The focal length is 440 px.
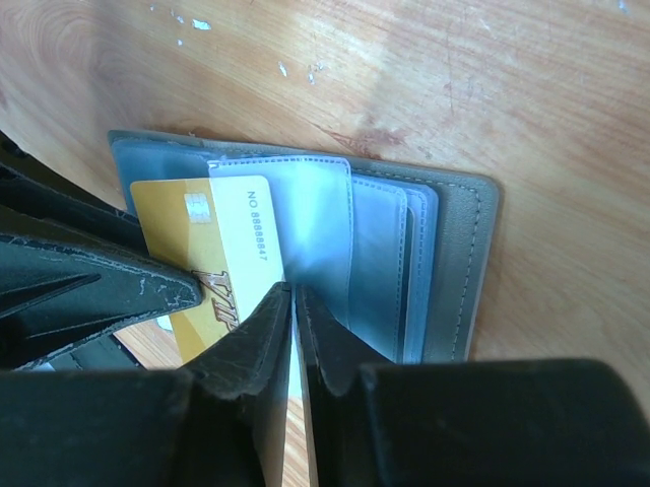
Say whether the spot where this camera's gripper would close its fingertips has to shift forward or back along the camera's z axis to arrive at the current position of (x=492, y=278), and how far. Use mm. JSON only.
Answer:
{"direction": "back", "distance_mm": 32}

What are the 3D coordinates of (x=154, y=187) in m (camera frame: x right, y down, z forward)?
(-0.059, -0.019, 0.147)

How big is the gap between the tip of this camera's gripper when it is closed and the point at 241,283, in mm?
16

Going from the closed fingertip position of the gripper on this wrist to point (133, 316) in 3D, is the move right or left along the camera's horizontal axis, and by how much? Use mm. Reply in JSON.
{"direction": "left", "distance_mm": 55}

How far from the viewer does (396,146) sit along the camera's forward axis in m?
0.119

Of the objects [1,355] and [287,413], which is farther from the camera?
[287,413]

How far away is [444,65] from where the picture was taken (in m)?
0.105

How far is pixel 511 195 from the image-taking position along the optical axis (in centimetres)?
10.7

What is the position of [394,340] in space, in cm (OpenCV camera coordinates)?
(2.0, 2.9, 13.1)

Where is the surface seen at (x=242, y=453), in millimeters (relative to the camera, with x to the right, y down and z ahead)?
(-11, 27, 56)

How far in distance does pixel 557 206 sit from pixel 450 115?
33 mm

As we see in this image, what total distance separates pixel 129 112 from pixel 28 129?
11.4 centimetres

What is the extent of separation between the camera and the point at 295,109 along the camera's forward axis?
13.4 centimetres

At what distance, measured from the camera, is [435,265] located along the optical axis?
119 millimetres

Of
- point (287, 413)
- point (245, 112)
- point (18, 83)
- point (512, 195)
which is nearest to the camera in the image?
point (512, 195)

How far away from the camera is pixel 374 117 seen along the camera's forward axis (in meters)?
0.120

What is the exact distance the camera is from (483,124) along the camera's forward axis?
0.104 metres

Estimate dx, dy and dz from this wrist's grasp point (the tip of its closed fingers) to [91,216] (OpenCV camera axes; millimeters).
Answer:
(-70, -27, 3)

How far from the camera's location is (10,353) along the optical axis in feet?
0.490

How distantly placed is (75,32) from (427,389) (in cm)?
22.2

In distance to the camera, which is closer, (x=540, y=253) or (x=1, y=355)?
(x=540, y=253)

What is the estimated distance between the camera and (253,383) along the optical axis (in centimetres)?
6.7

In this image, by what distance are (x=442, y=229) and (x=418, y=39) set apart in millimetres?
48

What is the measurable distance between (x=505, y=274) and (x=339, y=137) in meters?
0.059

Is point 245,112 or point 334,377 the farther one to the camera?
point 245,112

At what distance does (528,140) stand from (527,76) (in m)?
0.014

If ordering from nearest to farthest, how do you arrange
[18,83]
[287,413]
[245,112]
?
[245,112] → [287,413] → [18,83]
